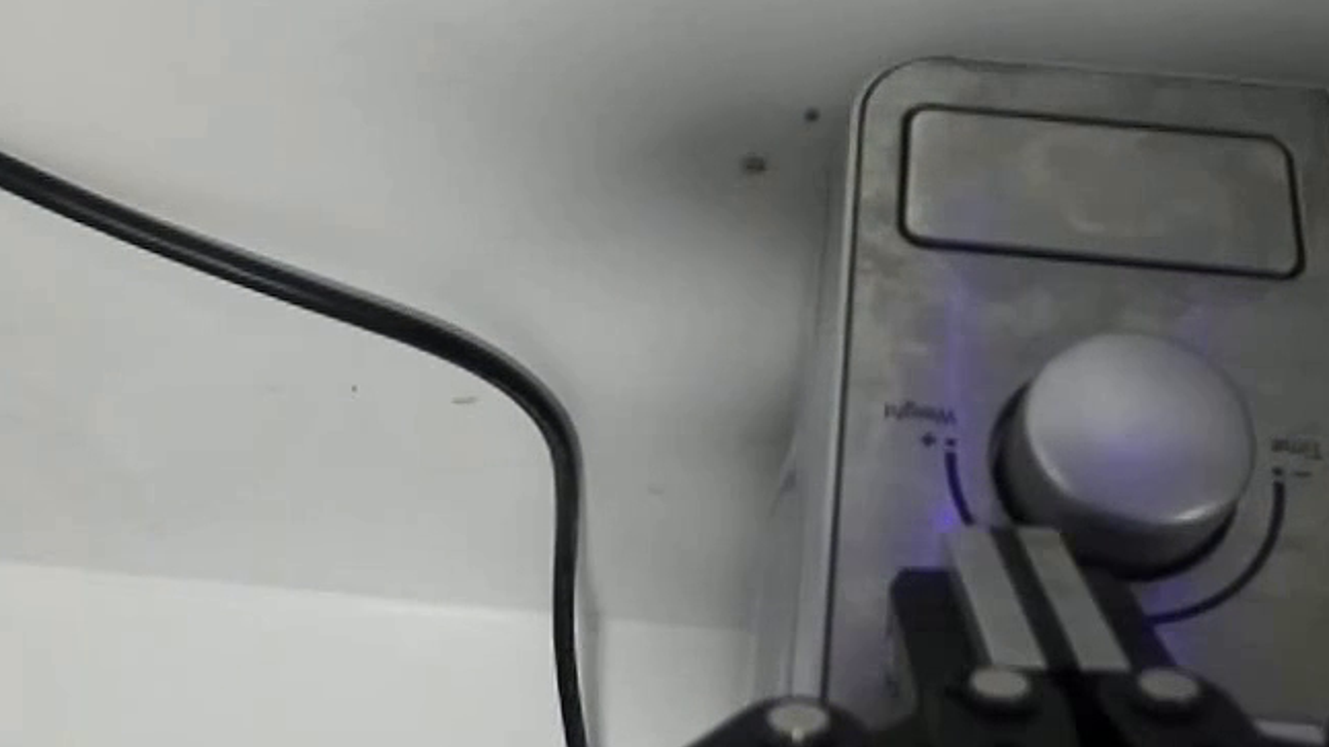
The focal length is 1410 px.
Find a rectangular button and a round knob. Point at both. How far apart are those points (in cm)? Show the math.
Rectangular button: pixel (1126, 196), depth ≈ 21.2 cm
Round knob: pixel (1126, 457), depth ≈ 18.0 cm
Gap in the image plane ≈ 4.0 cm
Depth gap = 21.2 - 18.0 = 3.2 cm
Total distance = sqrt(gap in the image plane^2 + depth gap^2) = sqrt(4.0^2 + 3.2^2) = 5.1 cm
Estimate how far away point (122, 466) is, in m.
0.42
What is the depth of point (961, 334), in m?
0.20
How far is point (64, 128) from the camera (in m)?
0.28
